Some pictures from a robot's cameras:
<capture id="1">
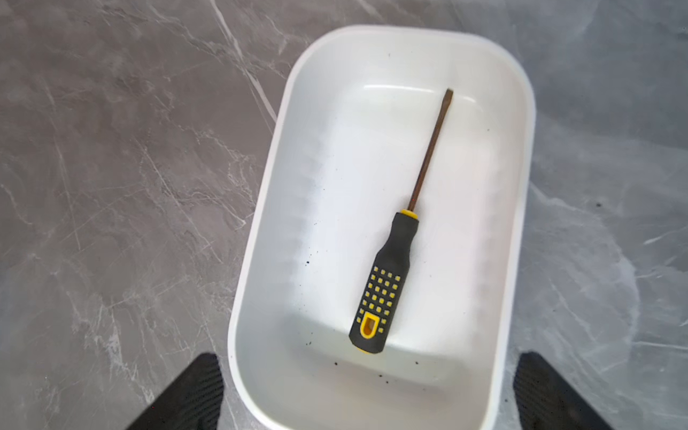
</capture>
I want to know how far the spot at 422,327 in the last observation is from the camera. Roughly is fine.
The z-distance from the camera to the spot at 422,327 in the last observation is 27 centimeters.
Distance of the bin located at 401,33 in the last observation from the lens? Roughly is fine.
Relative to the camera, the bin located at 401,33 in the last observation sits at a depth of 23 centimeters.
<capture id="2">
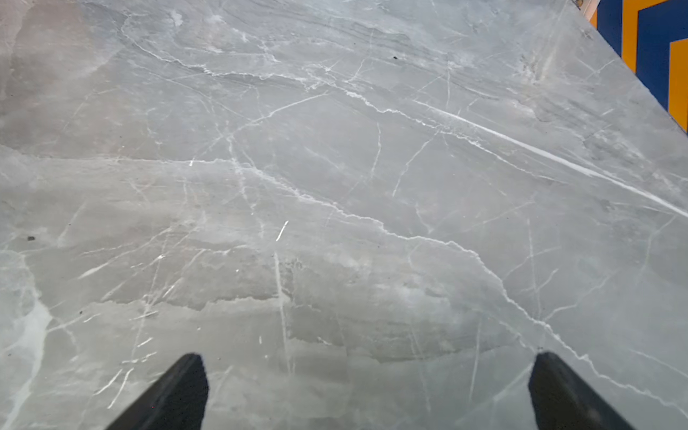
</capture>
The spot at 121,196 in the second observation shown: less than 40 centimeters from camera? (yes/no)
Yes.
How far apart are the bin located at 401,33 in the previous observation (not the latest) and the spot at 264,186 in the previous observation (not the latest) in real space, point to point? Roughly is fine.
As the crow flies, the bin located at 401,33 in the previous observation (not the latest) to the spot at 264,186 in the previous observation (not the latest) is 13 centimeters.
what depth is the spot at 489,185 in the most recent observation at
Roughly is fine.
Relative to the camera, the spot at 489,185 in the most recent observation sits at a depth of 20 centimeters.
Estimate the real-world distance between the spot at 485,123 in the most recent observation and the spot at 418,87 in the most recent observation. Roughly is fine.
The spot at 418,87 in the most recent observation lies at a distance from the spot at 485,123 in the most recent observation of about 5 centimeters.
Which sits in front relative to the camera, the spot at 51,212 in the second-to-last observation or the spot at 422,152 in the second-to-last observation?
Between the spot at 51,212 in the second-to-last observation and the spot at 422,152 in the second-to-last observation, the one that comes first in depth is the spot at 422,152 in the second-to-last observation.
